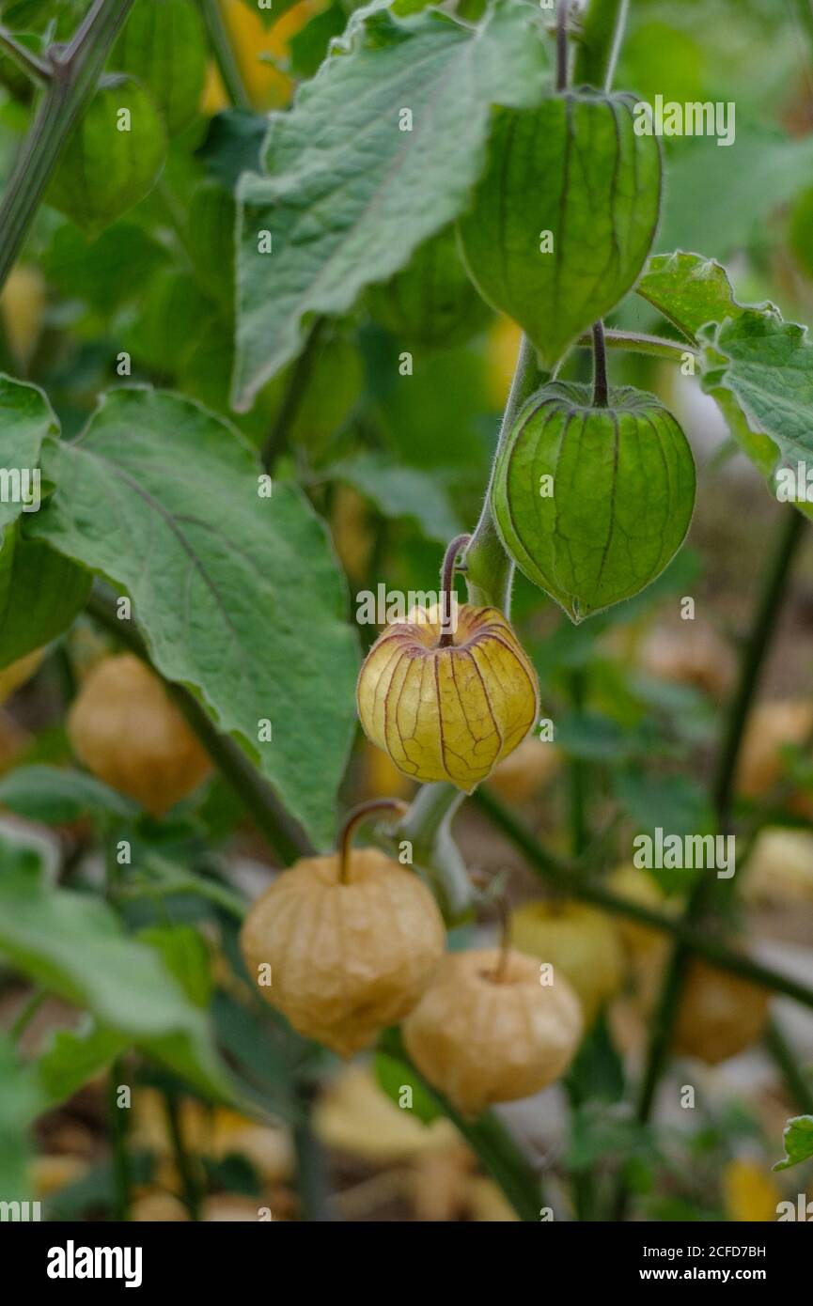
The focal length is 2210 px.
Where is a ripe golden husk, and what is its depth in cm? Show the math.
Location: (345, 947)
Endpoints: (264, 997), (429, 894)
Span in pixels = sqrt((429 - 264)^2 + (997 - 894)^2) = 195 px
Real span ≈ 3.7 cm
Depth = focal length * real span / span in pixels = 2210 * 3.7 / 195 = 41.9 cm
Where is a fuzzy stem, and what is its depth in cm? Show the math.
Location: (487, 536)
Endpoints: (481, 605), (525, 335)
Span in pixels = sqrt((525 - 481)^2 + (605 - 335)^2) = 274 px
Real span ≈ 4.6 cm
Depth = focal length * real span / span in pixels = 2210 * 4.6 / 274 = 37.1 cm
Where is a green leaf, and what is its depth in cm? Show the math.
Location: (217, 580)
Endpoints: (103, 404), (331, 839)
Span in pixels = sqrt((331 - 103)^2 + (839 - 404)^2) = 491 px
Real span ≈ 9.1 cm
Depth = focal length * real span / span in pixels = 2210 * 9.1 / 491 = 41.0 cm
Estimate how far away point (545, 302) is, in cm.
33.4
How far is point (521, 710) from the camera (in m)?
0.364
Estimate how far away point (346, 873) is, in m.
0.433
